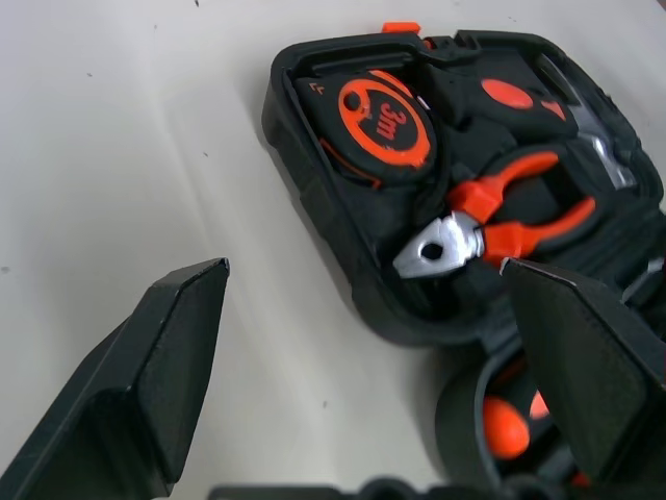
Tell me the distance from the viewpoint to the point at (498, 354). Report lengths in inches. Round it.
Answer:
~6 inches
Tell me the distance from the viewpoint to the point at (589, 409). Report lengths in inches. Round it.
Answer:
~3 inches
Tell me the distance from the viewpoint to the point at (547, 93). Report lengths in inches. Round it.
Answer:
~10 inches
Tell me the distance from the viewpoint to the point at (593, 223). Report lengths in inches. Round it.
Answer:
~8 inches
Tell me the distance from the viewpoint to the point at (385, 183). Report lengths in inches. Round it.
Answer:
~7 inches
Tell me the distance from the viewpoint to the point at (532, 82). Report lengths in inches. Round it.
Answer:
~10 inches
